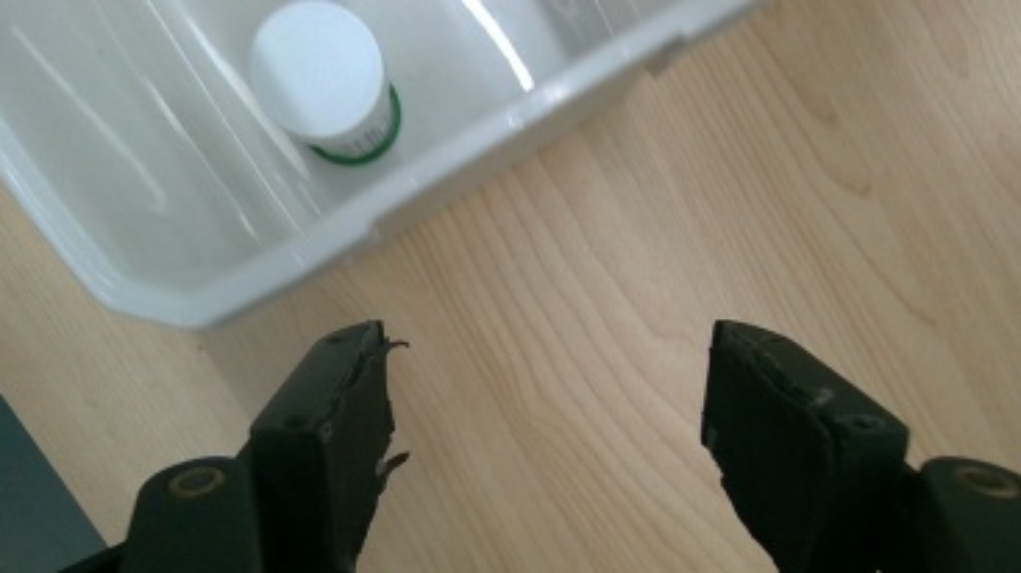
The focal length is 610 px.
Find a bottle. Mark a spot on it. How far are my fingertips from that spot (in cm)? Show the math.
Where the fingertips would meet: pixel (547, 368), depth ≈ 11.2 cm
Bottle: pixel (326, 73), depth ≈ 16.6 cm
Ahead = object depth − fingertip depth = 16.6 − 11.2 = 5.4 cm
Right of the fingertips ≈ -5.7 cm
Down from the fingertips ≈ -7.8 cm
Distance = √(ahead² + right² + down²) = √(5.4² + (-5.7)² + (-7.8)²) = 11.1 cm
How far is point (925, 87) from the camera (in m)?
0.25
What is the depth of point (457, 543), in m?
0.26
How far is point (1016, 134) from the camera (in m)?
0.25
